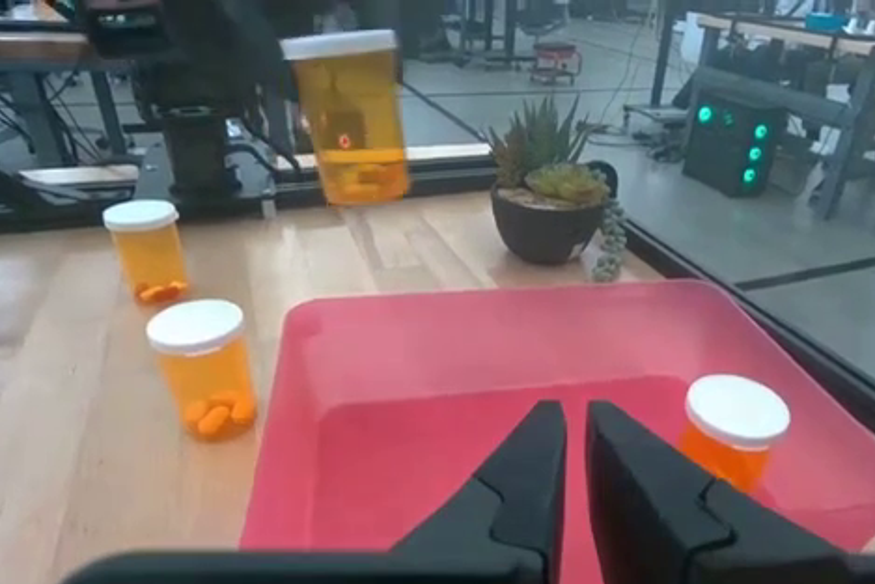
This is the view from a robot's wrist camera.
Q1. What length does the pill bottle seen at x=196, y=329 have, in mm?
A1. Roughly 75 mm

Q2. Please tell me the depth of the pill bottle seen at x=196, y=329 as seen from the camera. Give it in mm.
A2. Roughly 299 mm

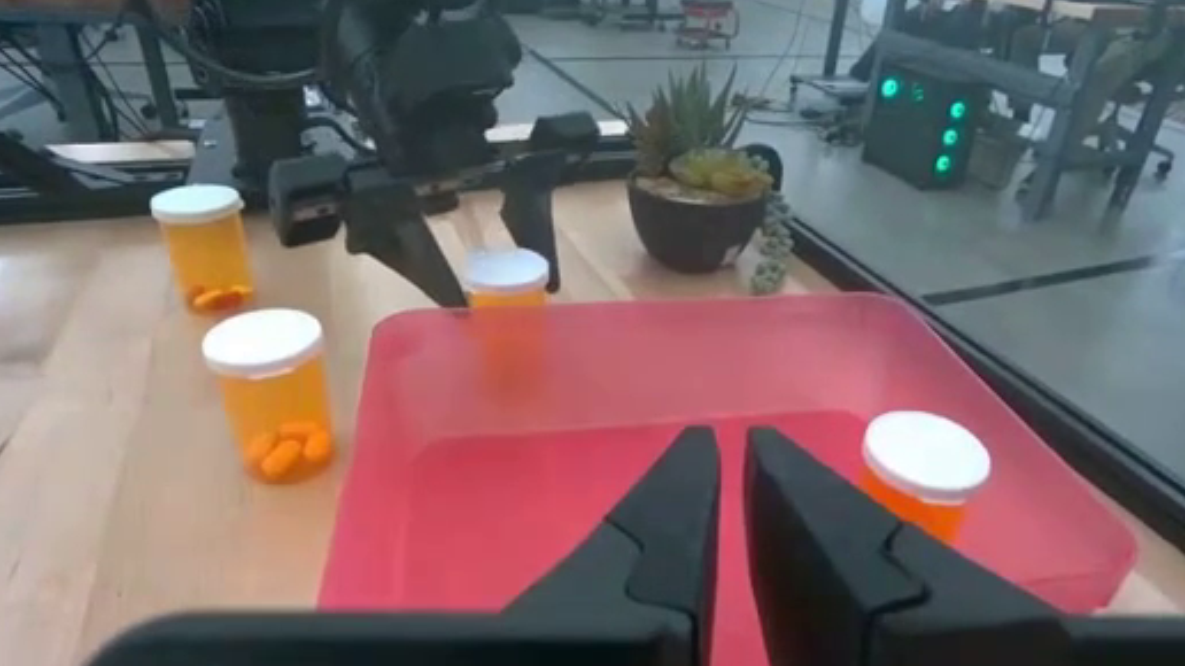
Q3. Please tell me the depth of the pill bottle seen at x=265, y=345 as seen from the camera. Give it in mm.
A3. Roughly 300 mm

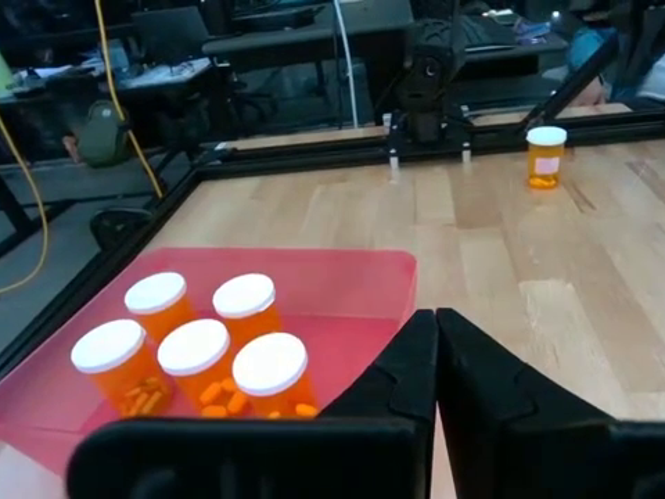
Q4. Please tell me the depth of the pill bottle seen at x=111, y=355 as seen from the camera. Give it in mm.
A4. Roughly 303 mm

